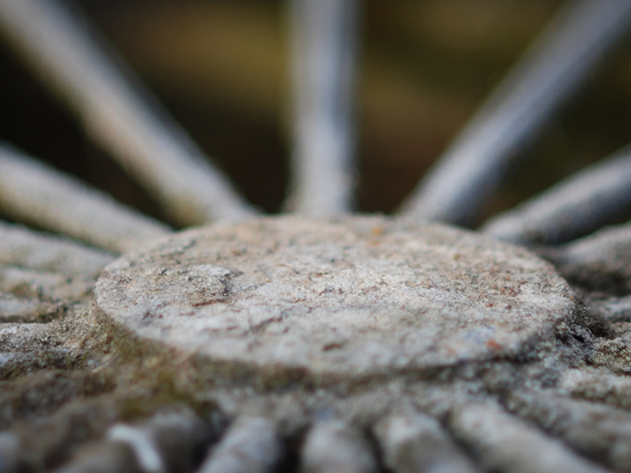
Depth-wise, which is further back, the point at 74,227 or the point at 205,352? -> the point at 74,227
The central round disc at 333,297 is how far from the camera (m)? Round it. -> 0.18 m
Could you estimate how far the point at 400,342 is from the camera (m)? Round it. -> 0.17 m
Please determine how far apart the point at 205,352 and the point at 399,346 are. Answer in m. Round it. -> 0.03 m
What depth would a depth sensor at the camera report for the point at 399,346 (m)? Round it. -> 0.17 m
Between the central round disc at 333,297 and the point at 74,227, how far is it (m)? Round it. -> 0.07 m
